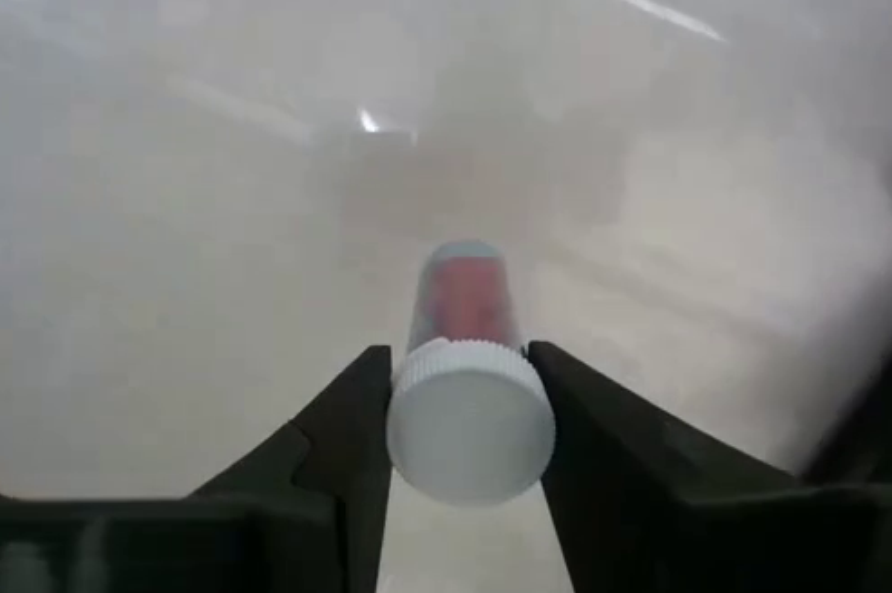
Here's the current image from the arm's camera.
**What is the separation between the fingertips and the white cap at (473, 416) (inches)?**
Roughly 0.9 in.

